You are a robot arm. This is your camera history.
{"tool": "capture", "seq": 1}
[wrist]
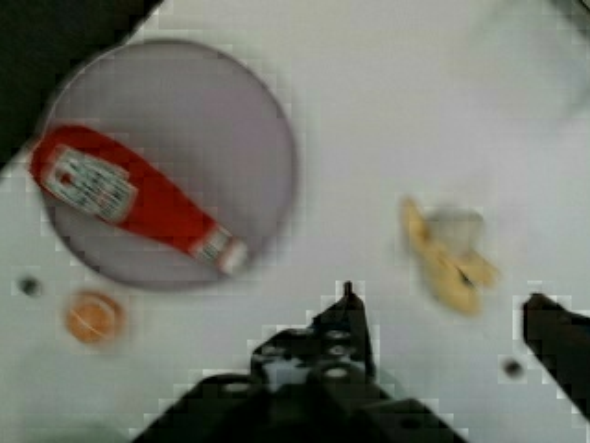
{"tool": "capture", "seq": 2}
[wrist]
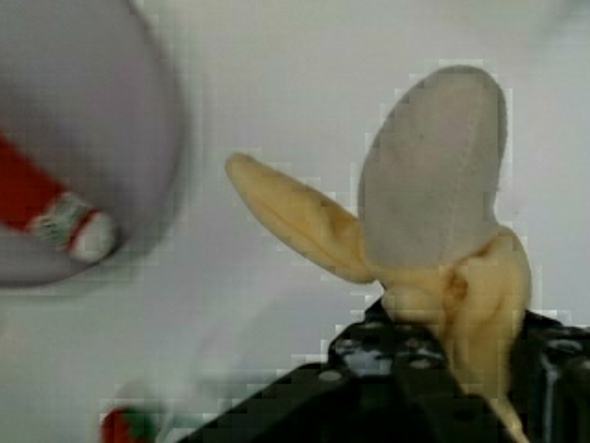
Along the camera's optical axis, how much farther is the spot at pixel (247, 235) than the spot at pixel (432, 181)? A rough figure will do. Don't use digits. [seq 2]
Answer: Twenty-four centimetres
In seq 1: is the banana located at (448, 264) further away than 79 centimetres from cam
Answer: No
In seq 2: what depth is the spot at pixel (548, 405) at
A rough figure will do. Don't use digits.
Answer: Thirteen centimetres
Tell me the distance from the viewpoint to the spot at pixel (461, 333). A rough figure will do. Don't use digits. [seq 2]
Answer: Sixteen centimetres
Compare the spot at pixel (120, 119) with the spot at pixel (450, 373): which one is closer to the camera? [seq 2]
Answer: The spot at pixel (450, 373)
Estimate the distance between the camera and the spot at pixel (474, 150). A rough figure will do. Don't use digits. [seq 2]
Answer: Sixteen centimetres
